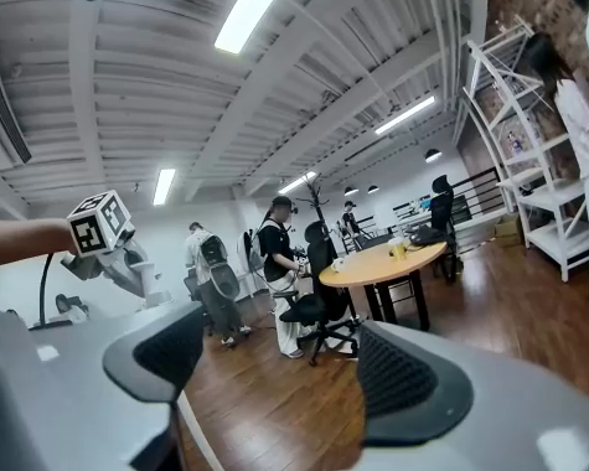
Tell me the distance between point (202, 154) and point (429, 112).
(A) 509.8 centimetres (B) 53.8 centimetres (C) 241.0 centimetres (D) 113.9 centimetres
A
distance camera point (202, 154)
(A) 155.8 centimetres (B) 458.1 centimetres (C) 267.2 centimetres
C
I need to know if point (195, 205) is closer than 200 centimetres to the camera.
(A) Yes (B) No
B
